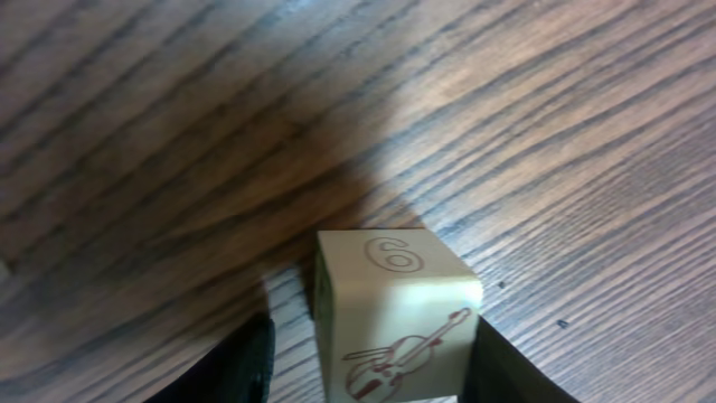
Input: How far the fingers are from the violin drawing?
Output: 0.023 meters.
Input: How do I get my jaws over to the pale block seen at (x=398, y=290)? Need all three directions.
(A) right: 0.008 meters, down: 0.026 meters and back: 0.016 meters
(B) right: 0.008 meters, up: 0.026 meters and back: 0.016 meters
Output: (B)
